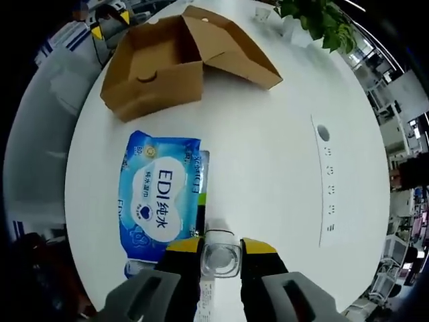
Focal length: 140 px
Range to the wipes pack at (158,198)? Looks like 16.4cm.
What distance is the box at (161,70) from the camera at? Around 13.6cm.
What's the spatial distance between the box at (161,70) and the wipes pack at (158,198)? It's about 16.6cm.
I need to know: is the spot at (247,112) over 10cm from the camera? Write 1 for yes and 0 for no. 1
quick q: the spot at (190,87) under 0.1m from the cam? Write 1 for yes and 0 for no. 0
